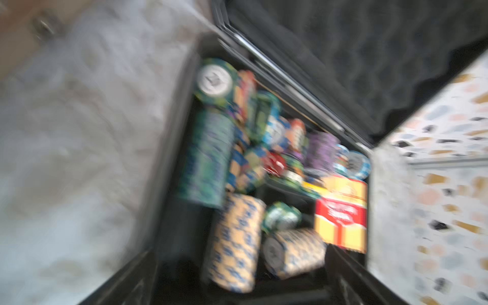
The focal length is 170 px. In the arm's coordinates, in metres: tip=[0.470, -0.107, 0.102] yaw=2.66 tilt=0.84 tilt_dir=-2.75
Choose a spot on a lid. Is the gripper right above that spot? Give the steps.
Lid: pixel (368, 57)
Where the gripper would land: (192, 227)
Error right in the image ≈ 0.169 m
Error up in the image ≈ 0.173 m
Image right, in the arm's axes = (cos(yaw), sin(yaw)) = (cos(2.66), sin(2.66)) = (-0.886, 0.463)
Image up, in the arm's axes = (-sin(yaw), cos(yaw)) = (-0.463, -0.886)
Move = error right × image right + error up × image up = 0.169 × (-0.886, 0.463) + 0.173 × (-0.463, -0.886) = (-0.230, -0.075) m
New position = tip + move = (0.470, -0.107) + (-0.230, -0.075) = (0.240, -0.182) m
Distance to move = √((-0.230)² + (-0.075)²) = 0.242 m
Lined up (within 0.02 m)? 0.242 ≥ 0.02, so no
